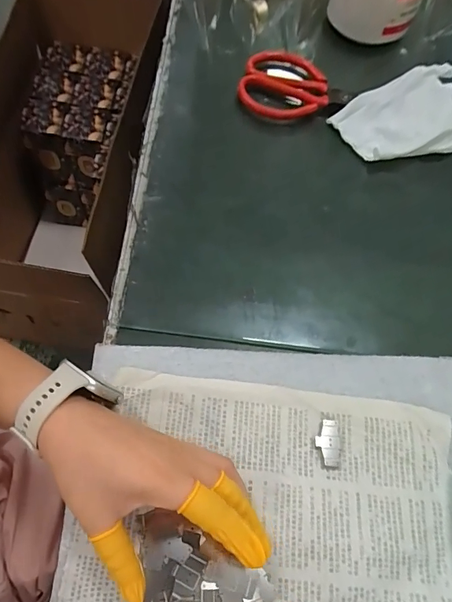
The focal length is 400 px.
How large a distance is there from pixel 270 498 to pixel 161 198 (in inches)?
10.85

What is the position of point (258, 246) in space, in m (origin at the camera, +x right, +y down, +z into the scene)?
(0.027, -0.046, 0.379)

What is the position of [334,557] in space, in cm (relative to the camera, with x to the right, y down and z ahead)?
(7.3, 17.5, 25.3)

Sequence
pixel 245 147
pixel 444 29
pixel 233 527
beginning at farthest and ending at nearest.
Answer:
1. pixel 444 29
2. pixel 245 147
3. pixel 233 527

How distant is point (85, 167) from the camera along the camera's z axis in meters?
1.035

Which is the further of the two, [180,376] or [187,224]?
[187,224]

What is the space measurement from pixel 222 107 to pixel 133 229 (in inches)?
7.08

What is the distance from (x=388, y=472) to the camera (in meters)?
0.289

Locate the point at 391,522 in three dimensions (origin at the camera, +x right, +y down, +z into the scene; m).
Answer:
(0.116, 0.158, 0.271)

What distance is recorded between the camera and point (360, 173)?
0.423 meters

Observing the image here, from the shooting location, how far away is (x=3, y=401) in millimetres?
249

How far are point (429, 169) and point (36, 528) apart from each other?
20.11 inches

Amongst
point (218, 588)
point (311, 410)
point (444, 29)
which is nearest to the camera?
point (218, 588)

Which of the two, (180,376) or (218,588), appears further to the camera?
(180,376)

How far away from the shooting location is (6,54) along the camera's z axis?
1.030m

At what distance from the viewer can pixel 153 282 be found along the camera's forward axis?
34.6 cm

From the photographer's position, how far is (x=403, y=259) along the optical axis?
1.242 feet

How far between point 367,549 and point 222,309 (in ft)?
0.680

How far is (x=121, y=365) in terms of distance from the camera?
0.301 metres

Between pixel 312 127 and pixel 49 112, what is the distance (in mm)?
780

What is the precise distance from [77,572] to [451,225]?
1.358 ft

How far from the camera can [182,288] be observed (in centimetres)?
34.8

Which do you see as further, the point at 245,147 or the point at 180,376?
the point at 245,147
